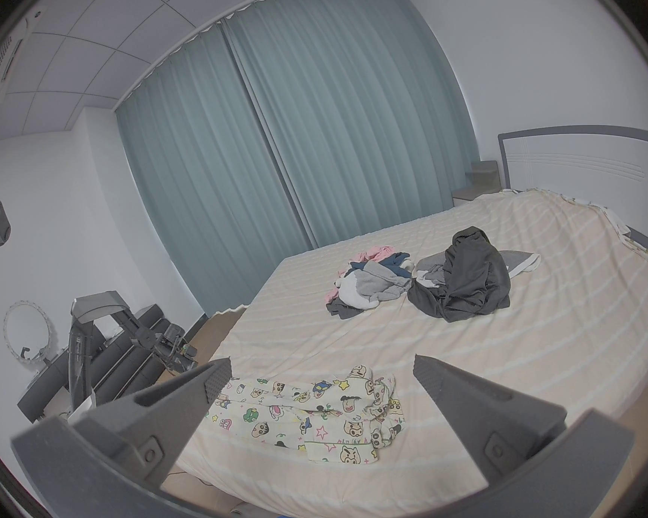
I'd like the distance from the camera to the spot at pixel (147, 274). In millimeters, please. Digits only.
1553
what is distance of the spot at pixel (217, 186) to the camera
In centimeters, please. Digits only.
160.4
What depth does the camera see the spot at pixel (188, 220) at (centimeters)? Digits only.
172.3
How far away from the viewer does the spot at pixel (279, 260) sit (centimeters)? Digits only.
187.0
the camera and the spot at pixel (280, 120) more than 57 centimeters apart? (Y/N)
Y
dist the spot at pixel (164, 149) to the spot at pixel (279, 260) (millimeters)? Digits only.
1671
